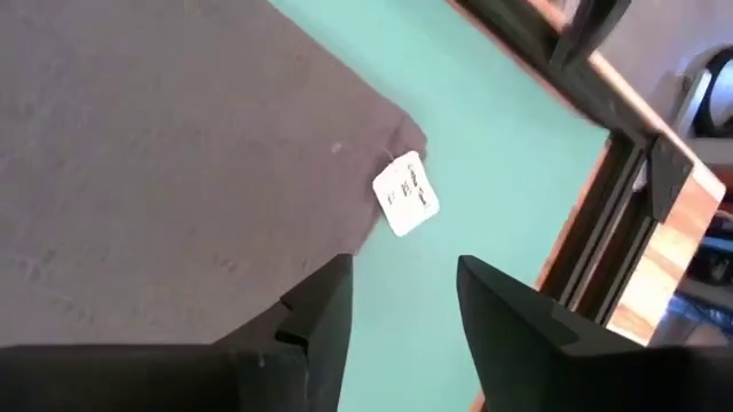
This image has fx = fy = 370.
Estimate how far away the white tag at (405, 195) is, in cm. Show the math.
Physical size ≈ 4.7 cm
Opposite edges: (391, 162), (419, 225)
Size in the image = √((419 - 391)² + (225 - 162)²) = 69 px
Depth = focal length · physical size / size in the image = 370 · 4.7 / 69 = 25.2 cm
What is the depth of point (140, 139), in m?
0.175
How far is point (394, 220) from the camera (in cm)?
24.1
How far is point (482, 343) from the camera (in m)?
0.085
